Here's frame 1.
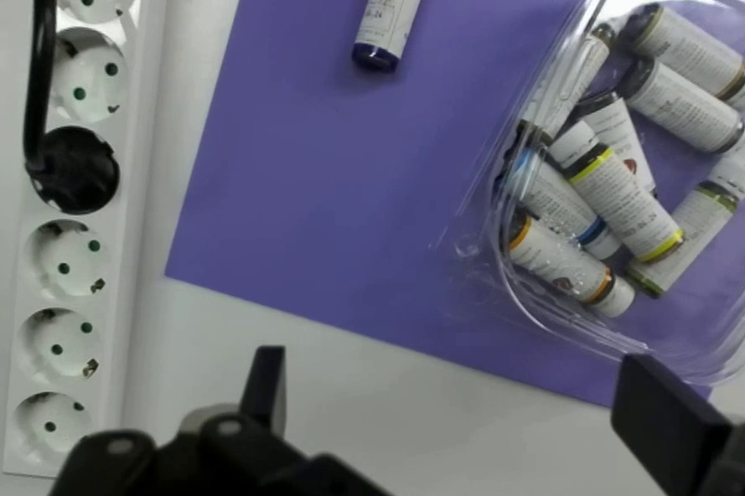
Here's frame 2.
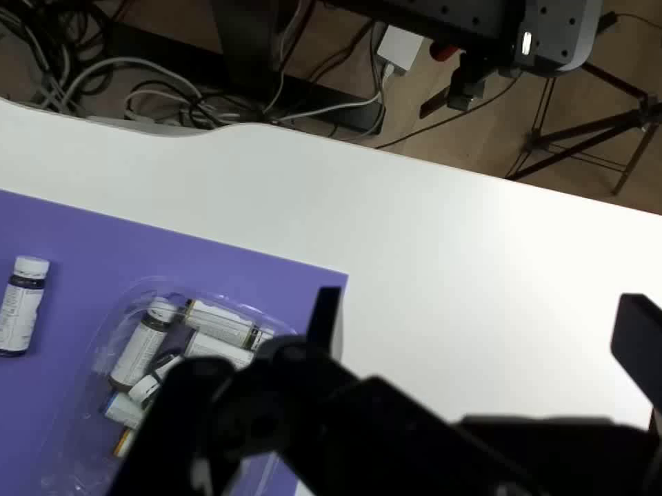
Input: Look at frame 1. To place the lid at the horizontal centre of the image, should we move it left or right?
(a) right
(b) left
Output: (b) left
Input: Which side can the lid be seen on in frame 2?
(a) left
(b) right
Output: (a) left
